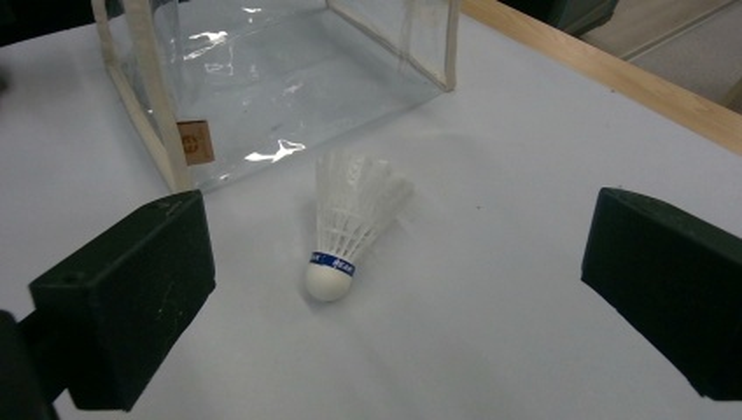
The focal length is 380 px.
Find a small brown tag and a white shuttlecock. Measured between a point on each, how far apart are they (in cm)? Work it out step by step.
Small brown tag: at (195, 128), depth ≈ 22.9 cm
White shuttlecock: at (354, 221), depth ≈ 21.7 cm
Gap in the image plane ≈ 11.2 cm
Depth gap = 22.9 − 21.7 = 1.2 cm
Straight-line distance = √(gap in the image plane² + depth gap²) = √(11.2² + 1.2²) = 11.3 cm
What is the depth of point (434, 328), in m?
0.209
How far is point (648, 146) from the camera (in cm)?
30.4
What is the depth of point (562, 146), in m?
0.301
